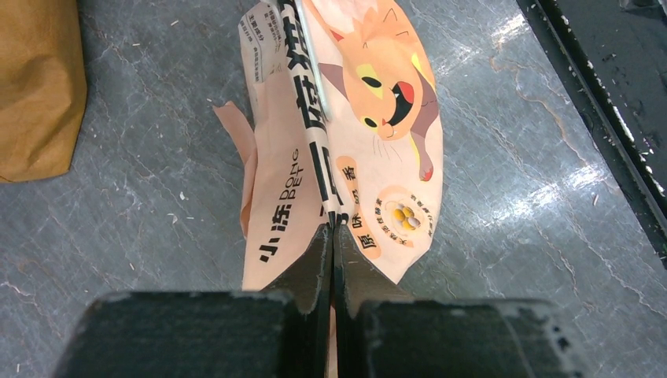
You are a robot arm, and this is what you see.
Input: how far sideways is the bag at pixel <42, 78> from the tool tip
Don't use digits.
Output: Two hundred fifty-two millimetres to the left
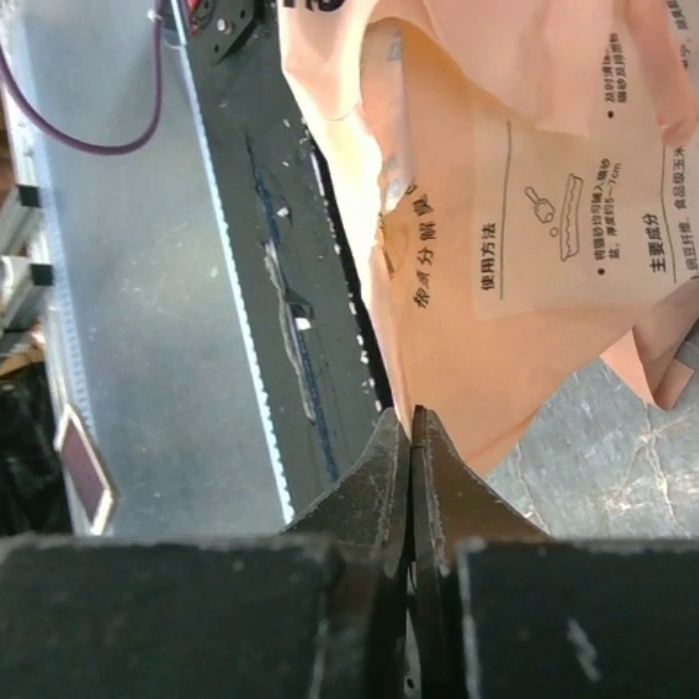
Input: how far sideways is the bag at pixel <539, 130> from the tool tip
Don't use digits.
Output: Thirty-one millimetres to the right
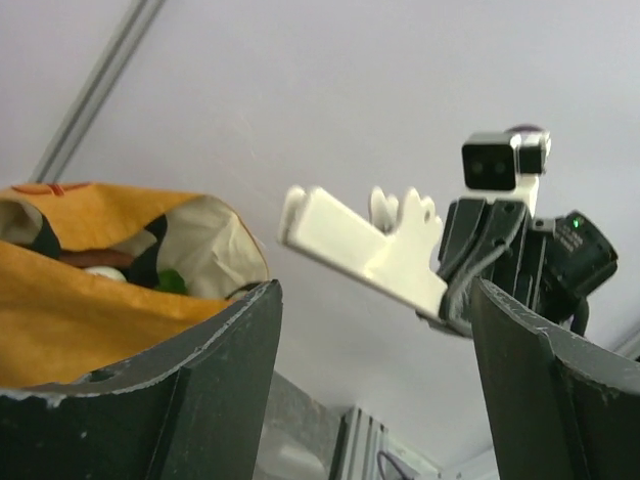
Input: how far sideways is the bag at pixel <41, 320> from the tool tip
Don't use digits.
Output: Three hundred three millimetres to the left
